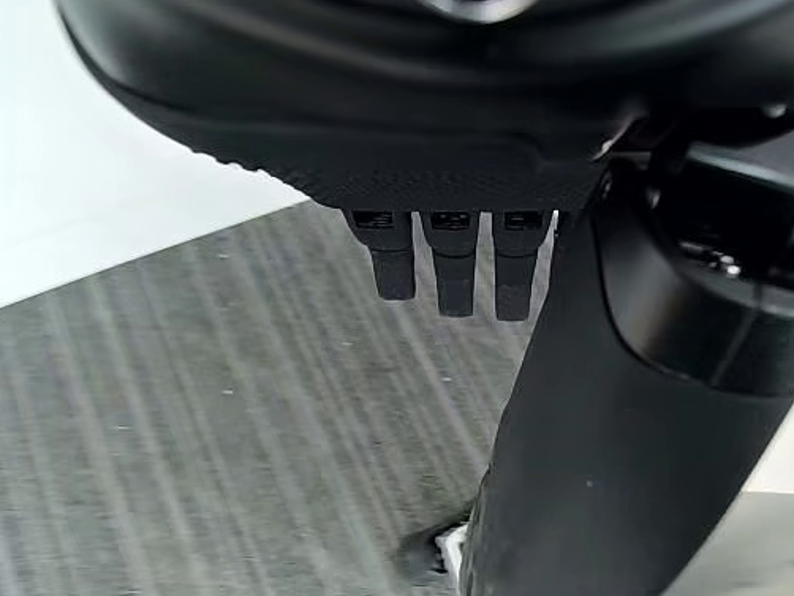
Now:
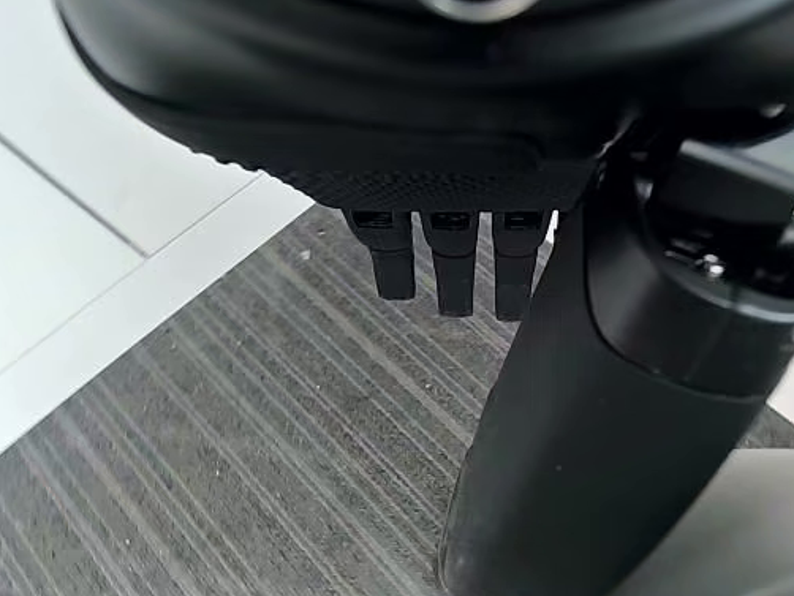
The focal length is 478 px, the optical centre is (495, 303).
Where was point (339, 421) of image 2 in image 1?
[355, 382]
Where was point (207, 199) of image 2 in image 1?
hidden
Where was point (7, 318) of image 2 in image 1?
[83, 179]
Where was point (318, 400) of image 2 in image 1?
[341, 356]
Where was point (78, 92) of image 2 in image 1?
hidden
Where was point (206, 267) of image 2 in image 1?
[275, 191]
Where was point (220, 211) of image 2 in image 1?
hidden
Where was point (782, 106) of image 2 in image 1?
on the gripper
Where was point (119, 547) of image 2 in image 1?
[112, 428]
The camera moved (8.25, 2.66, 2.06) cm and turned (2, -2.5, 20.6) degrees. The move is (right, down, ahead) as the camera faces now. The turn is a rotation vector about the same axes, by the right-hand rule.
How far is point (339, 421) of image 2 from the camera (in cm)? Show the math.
In image 1: (355, 382)
Lens distortion: small
Corrected for the turn = (355, 382) rotated by (-2, 2.5, -20.6) degrees = (415, 439)
Disparity in x = 415 - 339 = 76 px
Pixels from centre = 415 - 495 = -80 px
Depth = (focal length * move right - pixels from centre * move ahead) / disparity = (478 * 8.25 - (-80) * 2.06) / 76 = (3943.5 - (-164.8)) / 76 = 4108.3 / 76 = 54.1 cm
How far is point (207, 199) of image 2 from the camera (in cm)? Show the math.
In image 1: hidden, so can't triangulate
Estimated depth ~ 55.6 cm
